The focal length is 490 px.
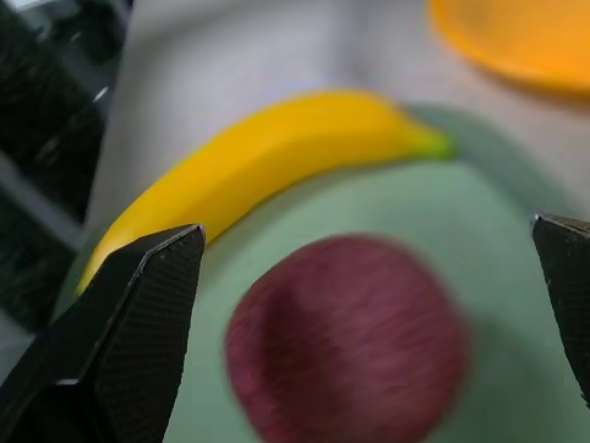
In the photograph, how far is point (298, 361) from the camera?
0.353 ft

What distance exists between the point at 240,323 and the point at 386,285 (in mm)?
37

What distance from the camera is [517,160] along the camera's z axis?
7.55 inches

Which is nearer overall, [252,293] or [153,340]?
[153,340]

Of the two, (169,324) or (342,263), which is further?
(342,263)

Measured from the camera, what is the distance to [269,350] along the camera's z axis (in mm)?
111

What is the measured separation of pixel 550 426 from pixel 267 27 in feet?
1.011

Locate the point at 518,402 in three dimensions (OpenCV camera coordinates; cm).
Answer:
(6.1, 5.0, 13.0)

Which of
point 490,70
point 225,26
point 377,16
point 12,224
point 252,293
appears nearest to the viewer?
point 252,293

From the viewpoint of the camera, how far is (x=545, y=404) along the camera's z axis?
128 millimetres

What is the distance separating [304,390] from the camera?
0.347 feet

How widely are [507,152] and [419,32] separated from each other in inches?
4.74

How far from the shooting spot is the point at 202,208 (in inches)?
7.89

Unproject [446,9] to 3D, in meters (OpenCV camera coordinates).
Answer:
(0.086, -0.122, 0.268)

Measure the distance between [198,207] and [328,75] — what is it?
0.418 feet

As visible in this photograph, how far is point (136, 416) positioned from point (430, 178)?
0.511 ft

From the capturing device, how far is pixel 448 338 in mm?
109

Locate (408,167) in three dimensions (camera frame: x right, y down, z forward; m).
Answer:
(0.048, -0.023, 0.203)

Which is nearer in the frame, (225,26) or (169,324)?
(169,324)

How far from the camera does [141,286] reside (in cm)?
7.2

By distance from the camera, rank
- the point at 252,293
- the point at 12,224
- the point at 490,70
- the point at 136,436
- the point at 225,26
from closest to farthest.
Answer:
1. the point at 136,436
2. the point at 252,293
3. the point at 490,70
4. the point at 225,26
5. the point at 12,224

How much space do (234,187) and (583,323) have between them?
0.489ft

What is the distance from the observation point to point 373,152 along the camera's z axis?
0.670ft
